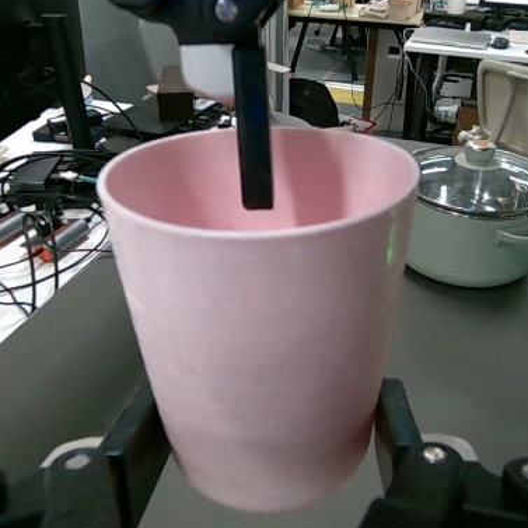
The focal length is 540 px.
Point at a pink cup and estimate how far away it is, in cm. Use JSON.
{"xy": [261, 317], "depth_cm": 9.8}
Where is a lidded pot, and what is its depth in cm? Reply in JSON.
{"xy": [482, 220], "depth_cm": 73.7}
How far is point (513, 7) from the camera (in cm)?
243.2
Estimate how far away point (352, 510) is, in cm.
52.3
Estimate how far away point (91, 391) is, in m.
0.640
